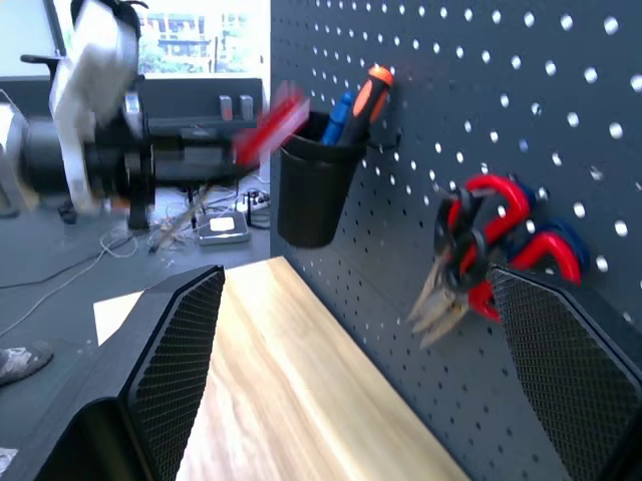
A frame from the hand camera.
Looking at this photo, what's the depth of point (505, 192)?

24.2 centimeters.

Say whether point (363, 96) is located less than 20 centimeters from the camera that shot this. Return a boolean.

false

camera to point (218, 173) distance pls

Its depth is about 27.2 centimeters.

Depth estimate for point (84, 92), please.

About 21.2 centimeters.

